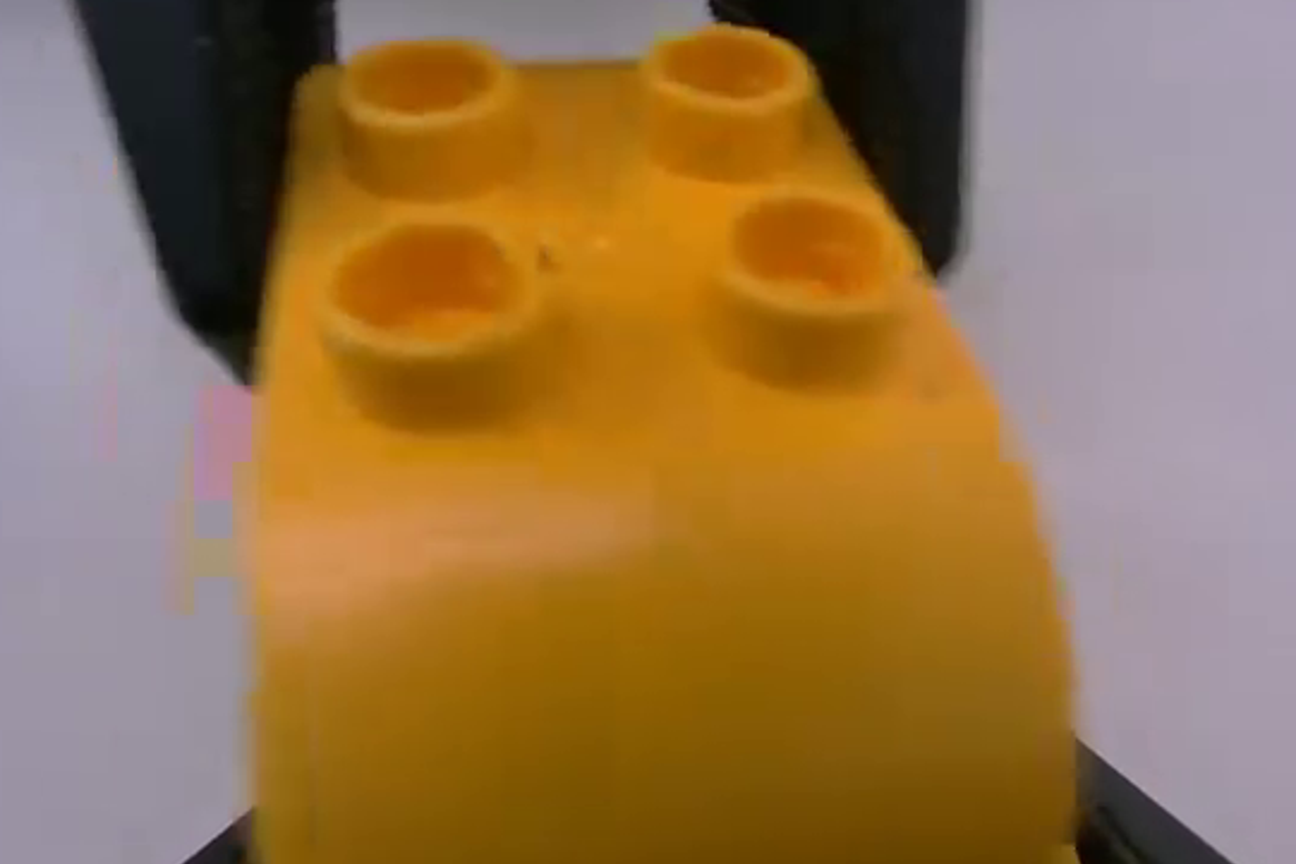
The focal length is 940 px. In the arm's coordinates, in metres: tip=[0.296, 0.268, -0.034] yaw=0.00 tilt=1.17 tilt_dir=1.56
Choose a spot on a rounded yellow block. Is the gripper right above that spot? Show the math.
Rounded yellow block: at (645, 661)
Going straight down, the gripper lands at: (702, 778)
Error right in the picture ≈ -0.004 m
Error up in the picture ≈ -0.019 m, ignoring height (the point only appears above the landing spot because of the viewpoint)
Picture right, in the arm's axes = (cos(yaw), sin(yaw)) = (cos(0.00), sin(0.00)) = (1.000, 0.000)
Picture up, in the arm's axes = (-sin(yaw), cos(yaw)) = (0.000, 1.000)
Move = error right * picture right + error up * picture up = -0.004 * (1.000, 0.000) + (-0.019) * (0.000, 1.000) = (-0.004, -0.019) m
New position = tip + move = (0.296, 0.268) + (-0.004, -0.019) = (0.292, 0.249) m
Distance to move = sqrt((-0.004)^2 + (-0.019)^2) = 0.019 m
Lined up (within 0.02 m)? 0.019 < 0.02, so yes
